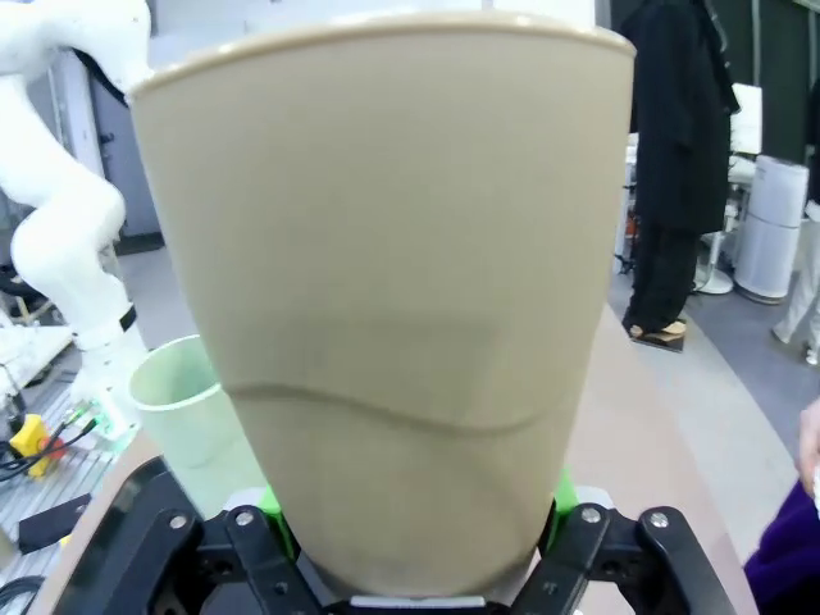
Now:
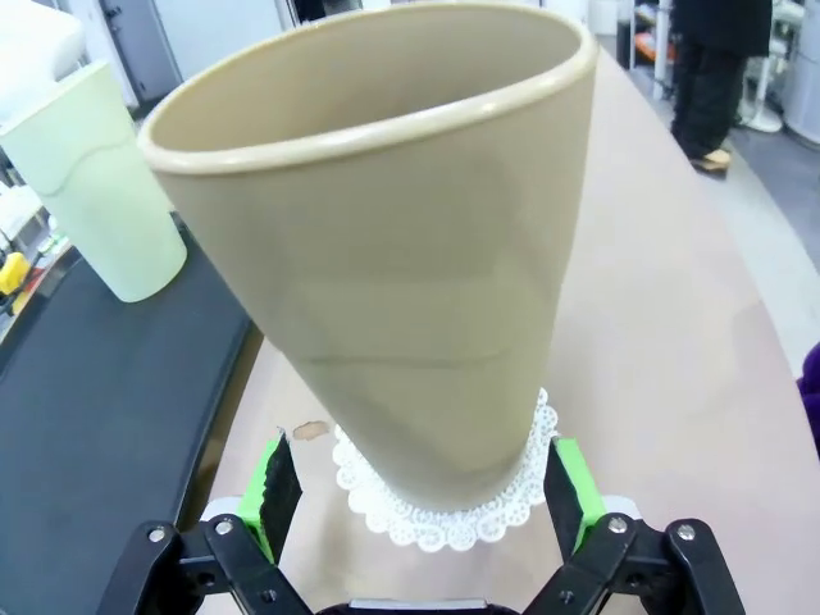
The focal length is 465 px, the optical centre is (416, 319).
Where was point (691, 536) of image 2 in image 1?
on the gripper
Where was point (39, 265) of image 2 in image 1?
[62, 437]
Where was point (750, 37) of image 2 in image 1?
[706, 214]
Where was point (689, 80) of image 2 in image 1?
[649, 259]
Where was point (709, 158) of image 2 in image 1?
[666, 330]
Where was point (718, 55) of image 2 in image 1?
[676, 234]
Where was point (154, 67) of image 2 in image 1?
[136, 203]
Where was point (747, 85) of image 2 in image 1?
[701, 250]
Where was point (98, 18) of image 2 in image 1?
[89, 141]
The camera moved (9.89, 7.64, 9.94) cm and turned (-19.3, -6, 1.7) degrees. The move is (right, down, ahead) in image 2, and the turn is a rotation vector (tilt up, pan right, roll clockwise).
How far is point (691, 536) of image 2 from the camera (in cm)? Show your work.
Match in image 1: it moves with the camera, so can't triangulate
Estimated depth ≈ 8.2 cm
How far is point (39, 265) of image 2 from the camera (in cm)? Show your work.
Match in image 1: (62, 437)
Lens distortion: too large to triangulate
Estimated depth ≈ 57.1 cm
